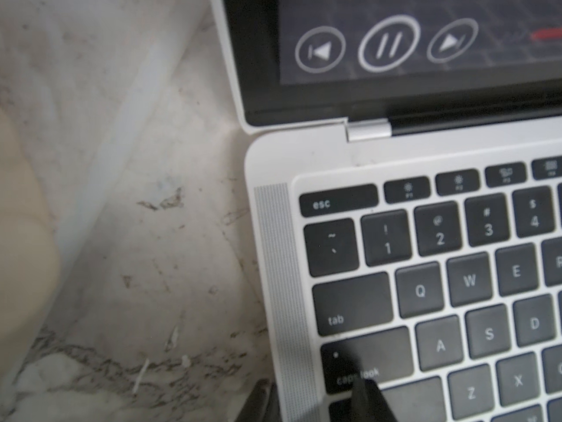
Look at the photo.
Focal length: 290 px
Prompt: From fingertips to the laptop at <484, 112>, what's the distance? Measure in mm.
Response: roughly 107 millimeters

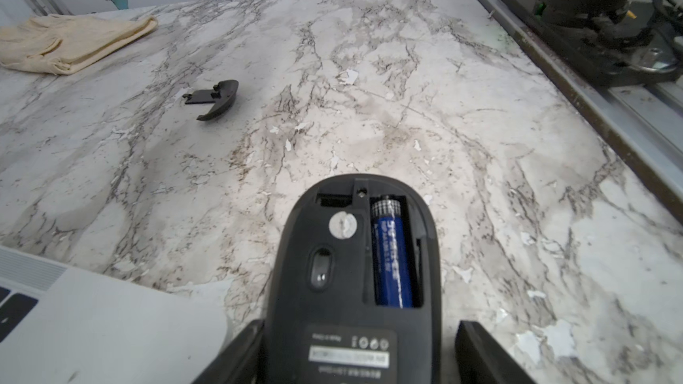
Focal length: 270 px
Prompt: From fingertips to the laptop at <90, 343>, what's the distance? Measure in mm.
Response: roughly 110 millimeters

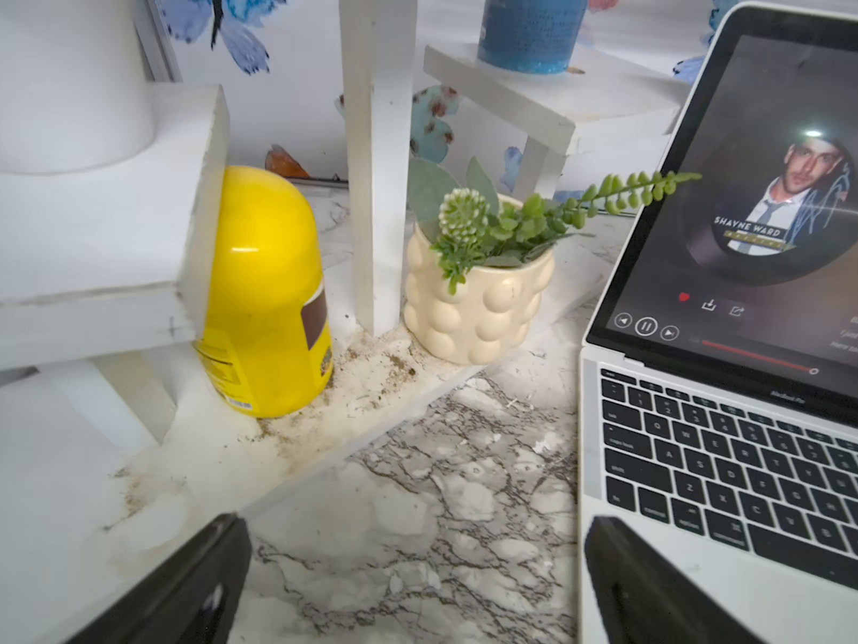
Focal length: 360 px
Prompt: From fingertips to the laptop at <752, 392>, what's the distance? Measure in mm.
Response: roughly 303 millimeters

